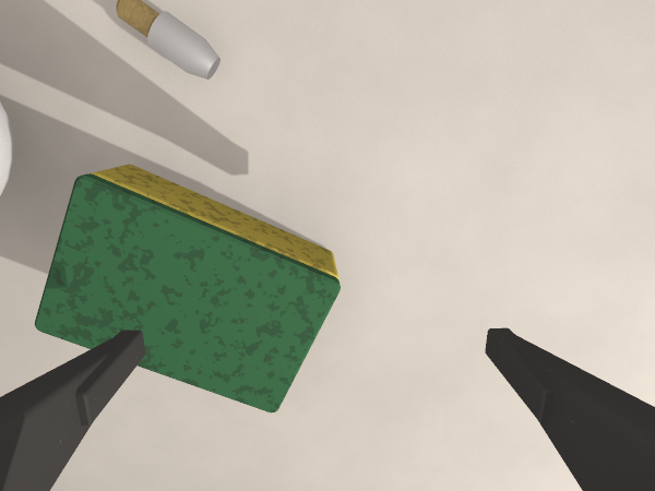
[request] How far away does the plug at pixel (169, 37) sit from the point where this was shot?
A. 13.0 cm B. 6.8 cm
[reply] A
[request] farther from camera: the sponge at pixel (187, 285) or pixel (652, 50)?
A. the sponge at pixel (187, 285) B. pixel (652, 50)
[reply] B
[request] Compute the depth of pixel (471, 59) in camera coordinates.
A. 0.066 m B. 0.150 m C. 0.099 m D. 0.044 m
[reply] B
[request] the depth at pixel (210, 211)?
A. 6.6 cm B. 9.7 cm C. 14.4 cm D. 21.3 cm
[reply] C
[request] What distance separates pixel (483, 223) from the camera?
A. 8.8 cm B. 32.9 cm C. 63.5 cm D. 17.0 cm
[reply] D
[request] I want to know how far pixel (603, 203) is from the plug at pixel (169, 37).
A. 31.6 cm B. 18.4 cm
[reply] B
